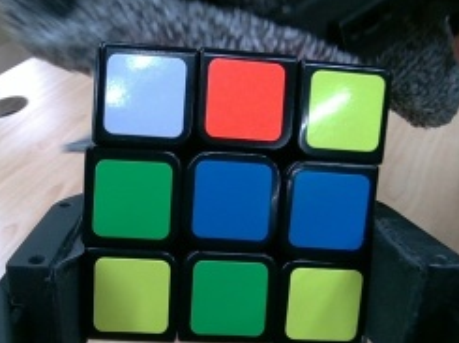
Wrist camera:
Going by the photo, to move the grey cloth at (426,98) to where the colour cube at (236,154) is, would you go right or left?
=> left
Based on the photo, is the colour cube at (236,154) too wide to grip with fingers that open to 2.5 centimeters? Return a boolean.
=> true
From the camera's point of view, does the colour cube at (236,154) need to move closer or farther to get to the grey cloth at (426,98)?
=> farther
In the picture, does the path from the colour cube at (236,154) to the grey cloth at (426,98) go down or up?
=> up
